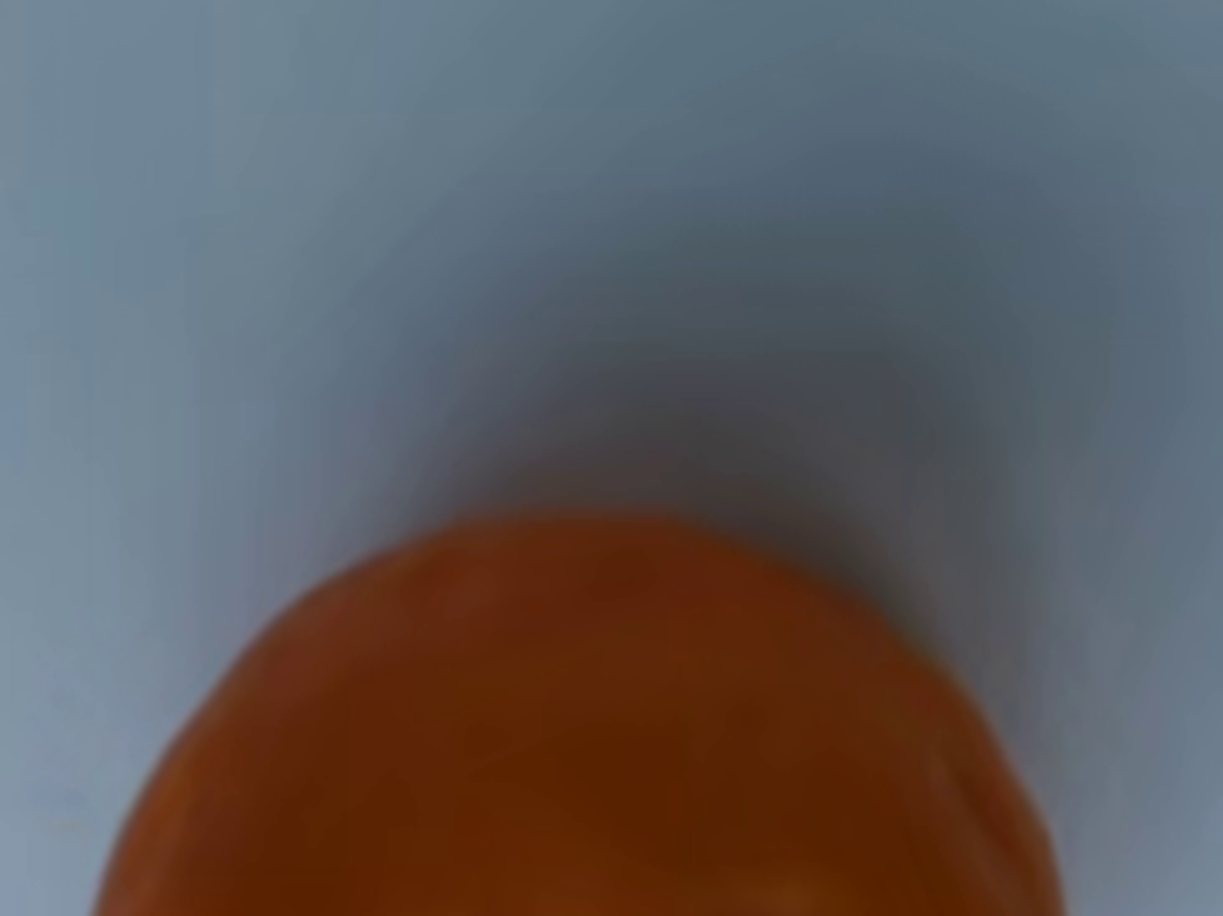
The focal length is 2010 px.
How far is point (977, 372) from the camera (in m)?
0.17
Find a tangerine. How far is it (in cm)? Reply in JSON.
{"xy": [576, 850], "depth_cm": 13.0}
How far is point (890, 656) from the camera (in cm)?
15.3
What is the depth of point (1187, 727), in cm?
17.9
